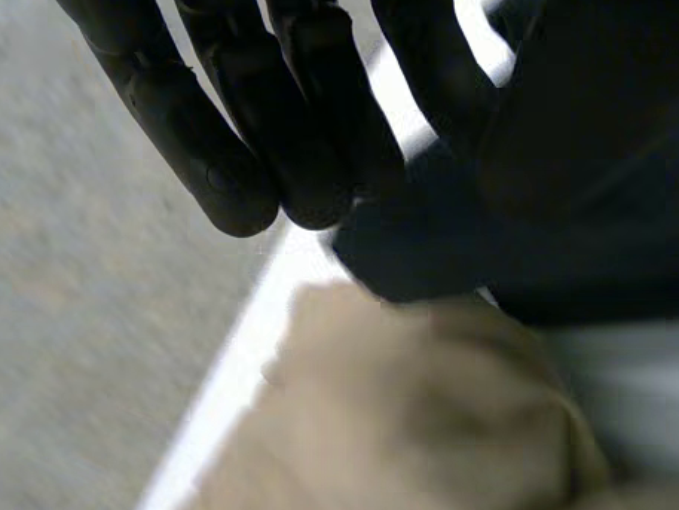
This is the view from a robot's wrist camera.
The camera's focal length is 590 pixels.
(1) What's the distance to pixel (x=55, y=312) from the camera position?
Options: 467 mm | 261 mm | 146 mm | 835 mm
Solution: 467 mm
(2) What's the straight distance from pixel (x=277, y=232) over to pixel (x=110, y=423)?
Options: 1415 mm | 397 mm | 749 mm | 210 mm
Solution: 210 mm
(3) Judge whether pixel (x=8, y=357) lies more than 300 mm away from the camera.
Options: No | Yes
Solution: Yes
